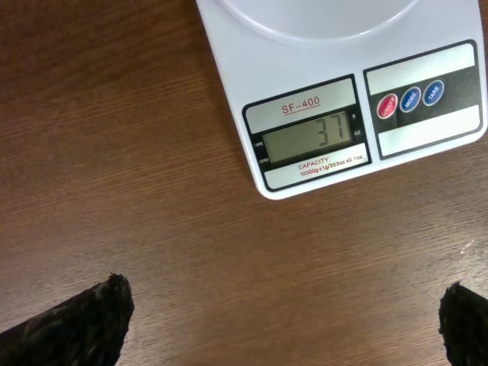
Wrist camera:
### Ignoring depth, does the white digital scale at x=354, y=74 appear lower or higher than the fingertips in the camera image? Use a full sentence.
The white digital scale at x=354, y=74 is higher in the camera image.

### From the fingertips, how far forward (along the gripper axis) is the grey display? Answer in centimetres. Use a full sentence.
The approach depth from the fingertips to the grey display is about 12.2 cm.

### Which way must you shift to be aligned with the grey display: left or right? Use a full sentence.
Relative to the end effector, the grey display falls on the right.

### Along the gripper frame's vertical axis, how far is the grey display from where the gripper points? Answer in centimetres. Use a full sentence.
In the tool frame, the up-or-down offset from the tool line to the grey display is 1.2 cm up.

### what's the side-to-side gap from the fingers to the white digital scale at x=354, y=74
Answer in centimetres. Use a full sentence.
The off-center distance of the white digital scale from the gripper centerline is 3.6 cm right.

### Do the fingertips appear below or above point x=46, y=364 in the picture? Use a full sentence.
In the picture, the fingertips are above point x=46, y=364.

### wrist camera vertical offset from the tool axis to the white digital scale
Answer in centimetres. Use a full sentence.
Seen from the wrist camera, the white digital scale sits off the gripper axis vertically, at 4.5 cm up.

